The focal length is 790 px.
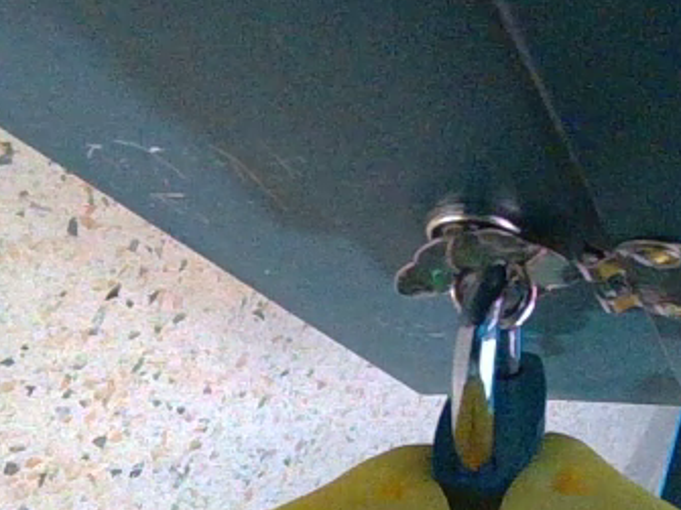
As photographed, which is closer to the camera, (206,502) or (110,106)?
(110,106)

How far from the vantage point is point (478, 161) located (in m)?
0.086

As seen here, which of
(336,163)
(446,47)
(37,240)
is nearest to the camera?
(446,47)

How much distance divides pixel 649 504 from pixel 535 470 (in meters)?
0.012

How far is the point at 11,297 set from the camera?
133mm

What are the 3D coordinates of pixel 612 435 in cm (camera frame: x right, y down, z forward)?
(15.8, 10.5, 44.9)

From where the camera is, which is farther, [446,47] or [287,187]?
[287,187]

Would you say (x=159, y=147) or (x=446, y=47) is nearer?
(x=446, y=47)

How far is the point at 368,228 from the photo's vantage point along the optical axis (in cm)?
11.3

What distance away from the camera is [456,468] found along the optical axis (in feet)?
0.268

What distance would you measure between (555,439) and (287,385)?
0.113 meters

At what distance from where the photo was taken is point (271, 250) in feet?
0.436

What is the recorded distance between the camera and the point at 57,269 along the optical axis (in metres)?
0.138

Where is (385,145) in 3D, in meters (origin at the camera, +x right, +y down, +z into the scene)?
(0.005, -0.012, 0.090)

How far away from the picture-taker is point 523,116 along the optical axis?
2.97 inches

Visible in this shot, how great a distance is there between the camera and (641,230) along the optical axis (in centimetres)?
8.6

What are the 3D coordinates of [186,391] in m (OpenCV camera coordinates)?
(-0.030, 0.027, 0.168)

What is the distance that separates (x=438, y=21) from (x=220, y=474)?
139mm

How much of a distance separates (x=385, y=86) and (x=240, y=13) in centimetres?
1.5

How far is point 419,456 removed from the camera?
8.8cm

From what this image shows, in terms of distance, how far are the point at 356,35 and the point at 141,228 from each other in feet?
0.282

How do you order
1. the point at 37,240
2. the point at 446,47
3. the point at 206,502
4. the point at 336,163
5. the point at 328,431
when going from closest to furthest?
1. the point at 446,47
2. the point at 336,163
3. the point at 37,240
4. the point at 206,502
5. the point at 328,431

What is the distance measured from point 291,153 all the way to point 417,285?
1.01 inches
